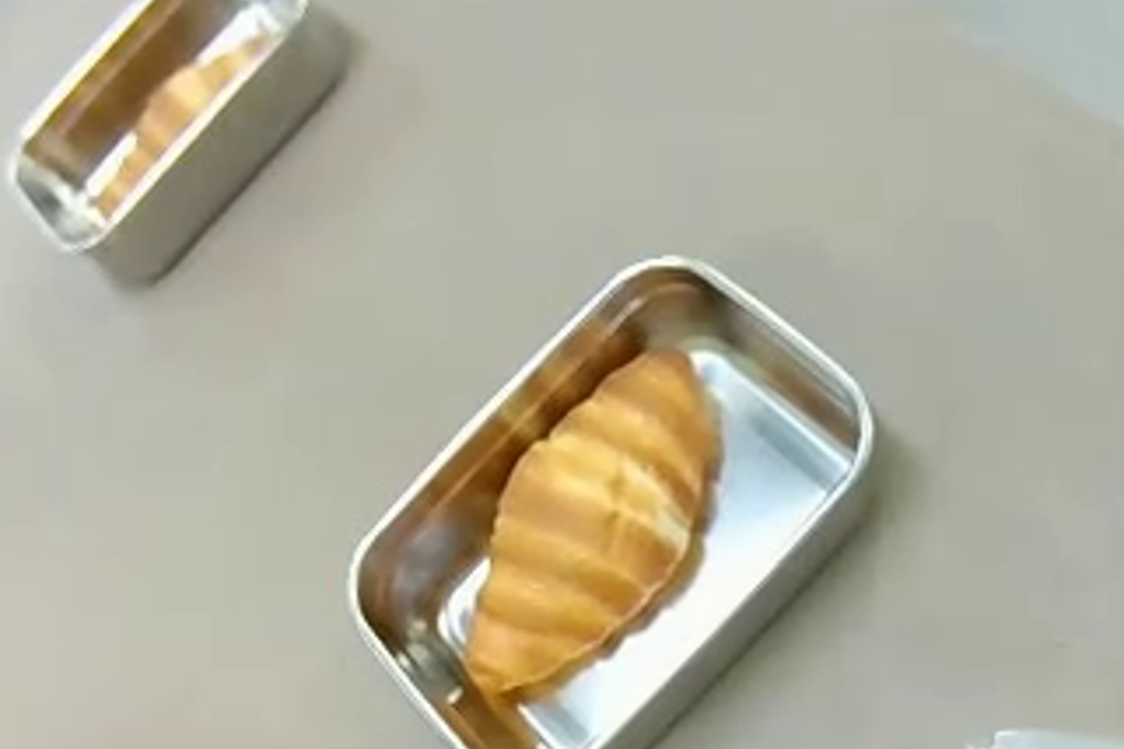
With x increasing rightward, is the step dx from the container @ (789, 411) to the image centre positive?
no
With 12 o'clock as straight ahead, which is closer to the direction of the container @ (789, 411) for a viewer at the camera looking where it looks: 3 o'clock or 9 o'clock?
3 o'clock
